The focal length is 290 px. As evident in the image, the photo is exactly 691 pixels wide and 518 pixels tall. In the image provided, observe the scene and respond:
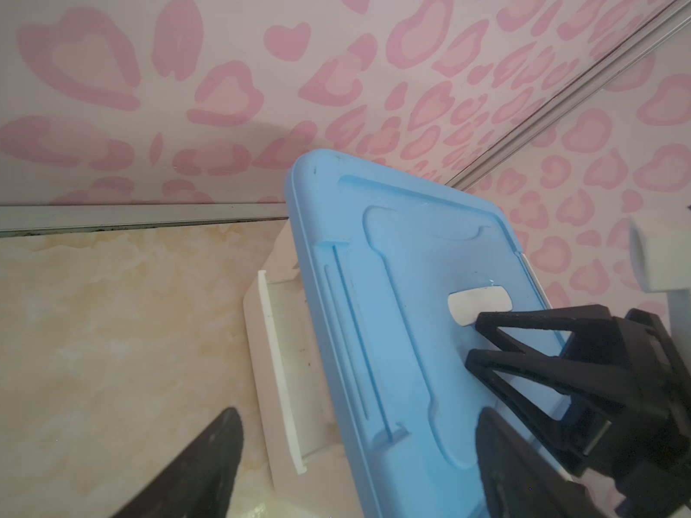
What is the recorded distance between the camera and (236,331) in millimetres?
293

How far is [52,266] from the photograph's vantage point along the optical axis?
23.1 centimetres

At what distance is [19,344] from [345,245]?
23.0 centimetres

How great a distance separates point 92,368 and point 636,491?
1.114 feet

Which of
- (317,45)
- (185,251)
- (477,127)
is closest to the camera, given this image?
(317,45)

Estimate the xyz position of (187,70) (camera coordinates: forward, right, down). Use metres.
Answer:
(0.217, -0.115, -0.130)

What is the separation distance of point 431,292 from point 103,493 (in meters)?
0.251

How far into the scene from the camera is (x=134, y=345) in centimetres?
24.1

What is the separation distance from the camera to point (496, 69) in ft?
1.235

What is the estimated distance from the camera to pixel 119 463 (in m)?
0.206

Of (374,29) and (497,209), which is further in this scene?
(497,209)

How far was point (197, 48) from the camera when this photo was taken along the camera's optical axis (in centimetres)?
20.7

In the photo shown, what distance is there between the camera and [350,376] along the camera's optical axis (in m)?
0.141

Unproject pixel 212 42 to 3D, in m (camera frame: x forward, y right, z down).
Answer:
(0.208, -0.094, -0.143)

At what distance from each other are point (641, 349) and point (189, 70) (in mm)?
337

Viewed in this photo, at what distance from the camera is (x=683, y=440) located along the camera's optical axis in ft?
0.395

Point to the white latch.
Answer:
(275,372)

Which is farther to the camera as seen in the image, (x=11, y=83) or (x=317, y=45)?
(x=317, y=45)

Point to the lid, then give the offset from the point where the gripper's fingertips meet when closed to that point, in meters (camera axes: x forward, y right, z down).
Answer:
(400, 277), offset (0.096, 0.034, -0.039)
